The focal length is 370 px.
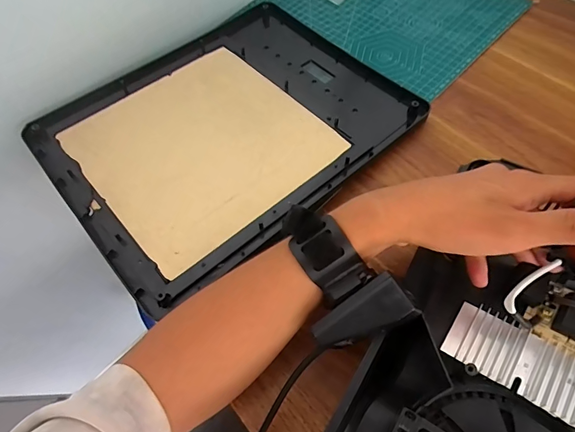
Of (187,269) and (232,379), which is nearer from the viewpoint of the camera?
(232,379)

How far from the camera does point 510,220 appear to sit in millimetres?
219

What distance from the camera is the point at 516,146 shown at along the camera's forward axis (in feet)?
1.263

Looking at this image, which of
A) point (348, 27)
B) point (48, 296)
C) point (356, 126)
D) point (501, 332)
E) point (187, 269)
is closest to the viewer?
point (501, 332)

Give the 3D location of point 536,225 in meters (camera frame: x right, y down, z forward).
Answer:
(0.143, 0.006, 0.216)

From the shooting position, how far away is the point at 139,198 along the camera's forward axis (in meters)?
0.366

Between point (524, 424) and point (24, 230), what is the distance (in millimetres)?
763

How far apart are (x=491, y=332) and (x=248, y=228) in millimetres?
210

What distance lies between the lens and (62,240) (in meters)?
0.764

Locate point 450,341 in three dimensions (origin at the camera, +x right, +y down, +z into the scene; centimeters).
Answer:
(12.2, 9.4, 27.8)

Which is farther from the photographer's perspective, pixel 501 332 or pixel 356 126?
pixel 356 126

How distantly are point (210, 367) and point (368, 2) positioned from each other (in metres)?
0.499

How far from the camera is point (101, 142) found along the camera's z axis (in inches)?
16.36

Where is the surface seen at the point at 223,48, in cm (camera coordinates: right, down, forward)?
(-8.1, -20.9, 47.7)

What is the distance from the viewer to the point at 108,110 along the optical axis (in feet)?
1.441

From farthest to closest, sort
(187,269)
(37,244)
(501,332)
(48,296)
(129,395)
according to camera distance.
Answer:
(48,296)
(37,244)
(187,269)
(501,332)
(129,395)

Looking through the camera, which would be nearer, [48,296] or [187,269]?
[187,269]

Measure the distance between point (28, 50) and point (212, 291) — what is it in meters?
0.331

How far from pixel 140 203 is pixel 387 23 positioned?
38.3 cm

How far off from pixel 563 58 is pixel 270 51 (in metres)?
0.342

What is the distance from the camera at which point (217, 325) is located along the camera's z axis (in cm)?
25.4

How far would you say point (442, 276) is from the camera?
0.313 metres

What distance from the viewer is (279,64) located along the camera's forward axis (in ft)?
1.505
